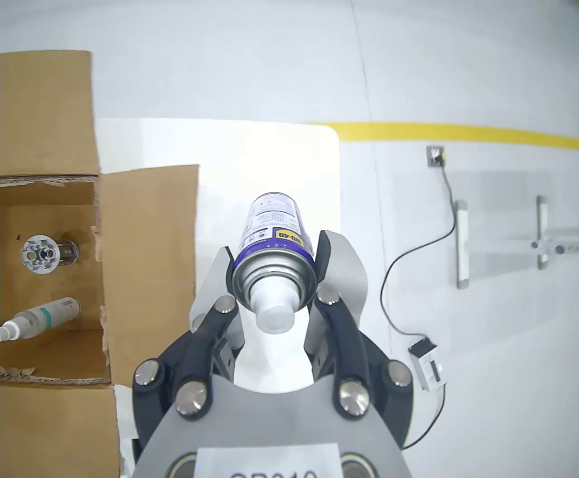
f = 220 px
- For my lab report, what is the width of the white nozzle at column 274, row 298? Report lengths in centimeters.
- ~2.2 cm
